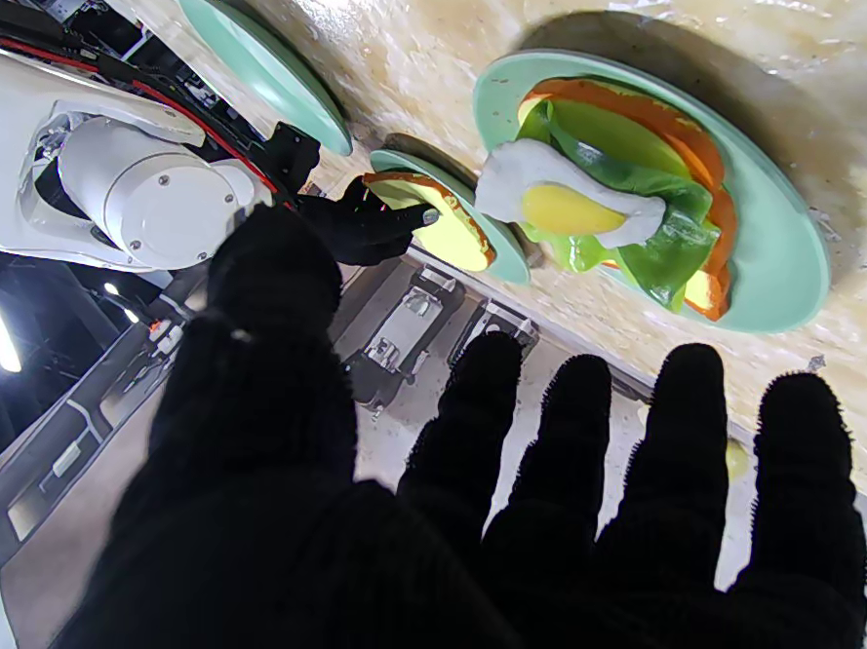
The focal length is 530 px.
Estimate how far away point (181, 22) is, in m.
0.560
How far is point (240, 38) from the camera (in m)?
0.437
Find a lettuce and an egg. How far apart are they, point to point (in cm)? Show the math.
Lettuce: pixel (659, 249), depth ≈ 23.2 cm
Egg: pixel (562, 205), depth ≈ 21.8 cm
Gap across the image ≈ 4.7 cm
Depth gap = 23.2 − 21.8 = 1.4 cm
Total distance = √(gap across the image² + depth gap²) = √(4.7² + 1.4²) = 4.9 cm
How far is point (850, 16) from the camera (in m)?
0.131
